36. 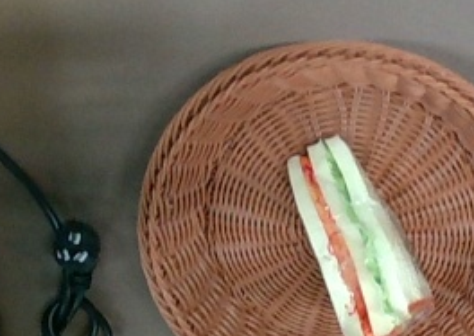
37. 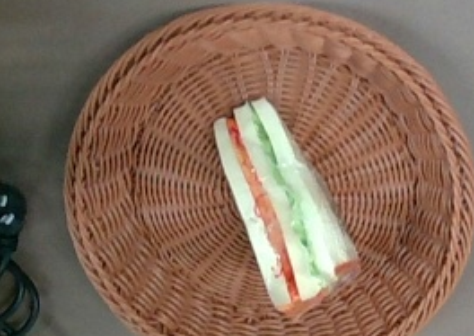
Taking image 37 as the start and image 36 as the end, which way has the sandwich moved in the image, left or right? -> right
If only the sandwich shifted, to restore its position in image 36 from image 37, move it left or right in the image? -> right
